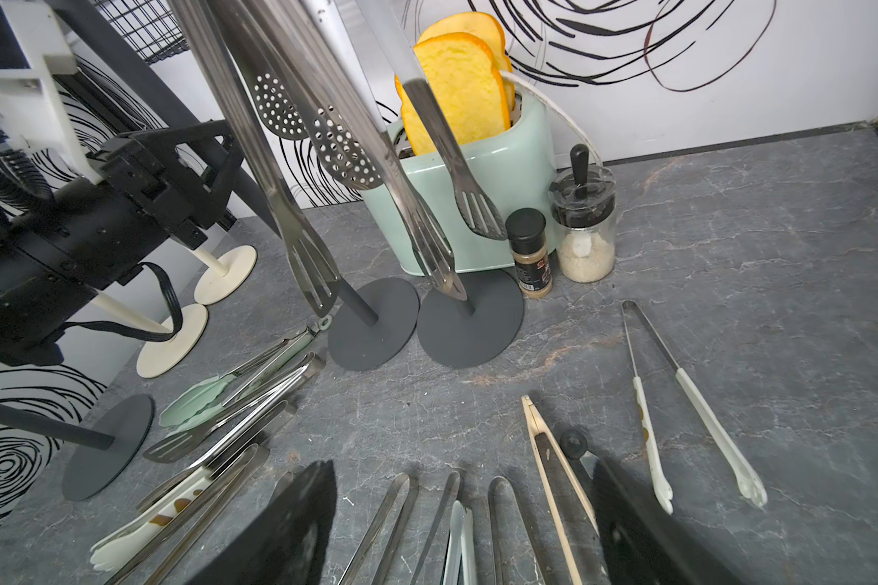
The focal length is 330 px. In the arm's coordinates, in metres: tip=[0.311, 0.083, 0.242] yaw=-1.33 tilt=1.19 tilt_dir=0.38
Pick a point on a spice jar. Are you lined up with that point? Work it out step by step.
Spice jar: at (526, 220)
Where the gripper would land, going straight down: (556, 550)
Offset right in the image ≈ 0.023 m (measured in the arm's xy plane; from this camera angle, the point appears left of the landing spot)
Offset up in the image ≈ 0.238 m
Image right, in the arm's axes = (cos(yaw), sin(yaw)) = (cos(-1.33), sin(-1.33)) = (0.238, -0.971)
Image up, in the arm's axes = (-sin(yaw), cos(yaw)) = (0.971, 0.238)
Move = offset right · image right + offset up · image up = 0.023 · (0.238, -0.971) + 0.238 · (0.971, 0.238) = (0.237, 0.034) m
New position = tip + move = (0.311, 0.083) + (0.237, 0.034) = (0.548, 0.117) m
Length of the move = √(0.237² + 0.034²) = 0.239 m
Lined up (within 0.02 m)? 0.239 ≥ 0.02, so no
